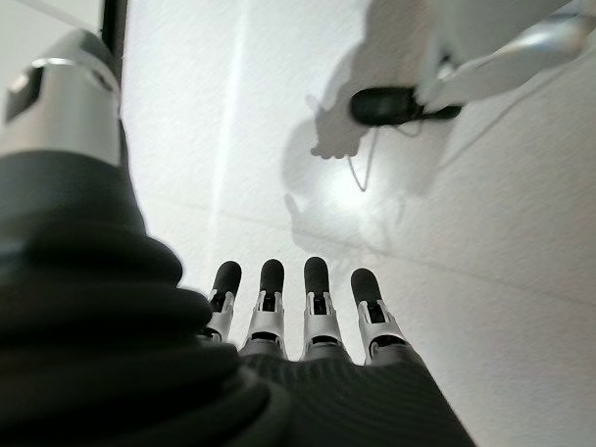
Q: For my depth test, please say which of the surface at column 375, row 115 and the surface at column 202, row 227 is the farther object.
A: surface at column 202, row 227
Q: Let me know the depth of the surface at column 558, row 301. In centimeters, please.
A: 59.6
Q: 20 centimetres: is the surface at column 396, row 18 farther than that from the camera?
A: yes
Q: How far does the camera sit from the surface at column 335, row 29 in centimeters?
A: 53.4
